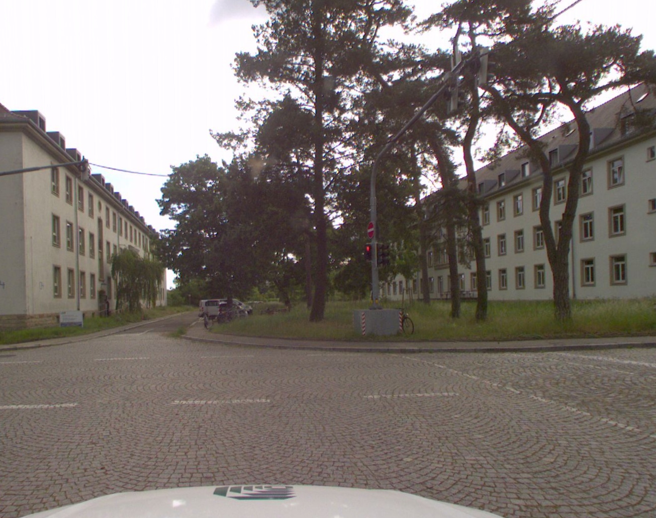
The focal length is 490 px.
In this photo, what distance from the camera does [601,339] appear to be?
16.7 m

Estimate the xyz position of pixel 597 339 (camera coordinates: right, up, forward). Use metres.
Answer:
(8.16, -2.56, 16.77)

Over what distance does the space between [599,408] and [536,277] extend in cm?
4408

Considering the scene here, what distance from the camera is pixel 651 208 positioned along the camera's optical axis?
37041mm

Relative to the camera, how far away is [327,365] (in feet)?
36.2

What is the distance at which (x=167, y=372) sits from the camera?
390 inches

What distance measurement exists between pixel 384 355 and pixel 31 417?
30.8 ft

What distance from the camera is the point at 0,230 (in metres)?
25.5

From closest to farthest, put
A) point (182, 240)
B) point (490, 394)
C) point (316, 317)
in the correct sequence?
point (490, 394)
point (316, 317)
point (182, 240)

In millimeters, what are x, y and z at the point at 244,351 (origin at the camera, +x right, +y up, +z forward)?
(-2702, -2852, 14782)

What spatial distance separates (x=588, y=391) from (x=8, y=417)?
8743mm

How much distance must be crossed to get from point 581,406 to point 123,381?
7545 mm

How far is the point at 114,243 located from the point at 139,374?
42.9m

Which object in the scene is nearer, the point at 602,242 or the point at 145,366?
the point at 145,366

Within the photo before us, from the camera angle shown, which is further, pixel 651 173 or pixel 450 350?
pixel 651 173

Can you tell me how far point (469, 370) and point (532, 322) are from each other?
31.4 feet

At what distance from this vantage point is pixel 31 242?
26.7 metres

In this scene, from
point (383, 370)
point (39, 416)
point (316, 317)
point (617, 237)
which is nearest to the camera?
point (39, 416)

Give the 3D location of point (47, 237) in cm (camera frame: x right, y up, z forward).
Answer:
(-1835, 142, 2921)

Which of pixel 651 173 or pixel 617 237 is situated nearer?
pixel 651 173

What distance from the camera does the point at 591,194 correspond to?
4223 cm

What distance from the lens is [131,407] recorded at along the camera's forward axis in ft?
21.8

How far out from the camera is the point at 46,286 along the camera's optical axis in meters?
28.7
